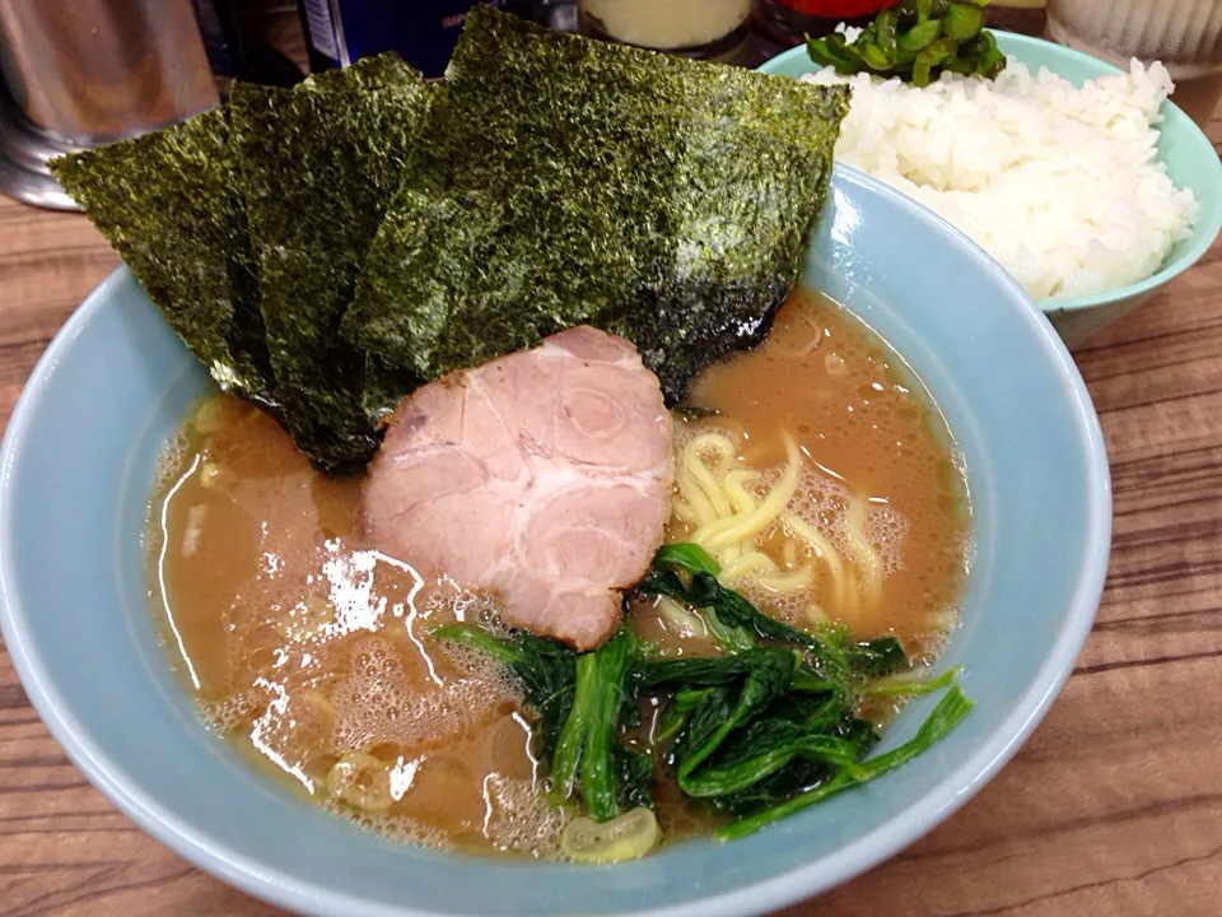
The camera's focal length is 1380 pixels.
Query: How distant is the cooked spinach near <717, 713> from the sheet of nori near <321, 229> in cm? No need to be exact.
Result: 13 cm
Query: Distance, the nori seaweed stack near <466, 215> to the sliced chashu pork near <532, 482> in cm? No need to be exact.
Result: 6 cm
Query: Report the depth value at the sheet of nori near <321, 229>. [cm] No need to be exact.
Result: 30 cm
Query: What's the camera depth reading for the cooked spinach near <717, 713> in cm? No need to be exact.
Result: 26 cm
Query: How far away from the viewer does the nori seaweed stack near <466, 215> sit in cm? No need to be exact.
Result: 30 cm
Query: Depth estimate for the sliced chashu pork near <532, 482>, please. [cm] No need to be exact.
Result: 29 cm
